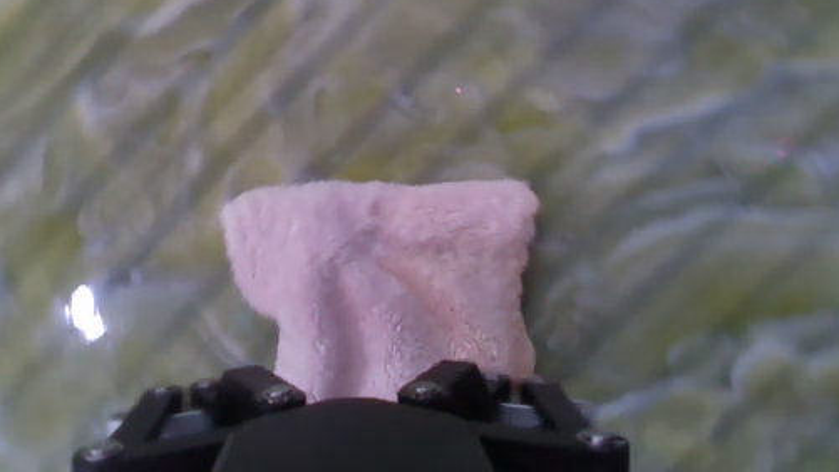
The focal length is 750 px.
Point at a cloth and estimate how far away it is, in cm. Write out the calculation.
Position in the image: (379, 265)
Endpoints: (241, 291), (519, 291)
Apparent span = 519 - 241 = 278 px
Actual span ≈ 13.0 cm
Depth = focal length × actual span / apparent span = 750 × 13.0 / 278 = 35.1 cm
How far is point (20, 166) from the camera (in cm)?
40.9
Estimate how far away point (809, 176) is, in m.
0.405
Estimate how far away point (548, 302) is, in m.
0.411
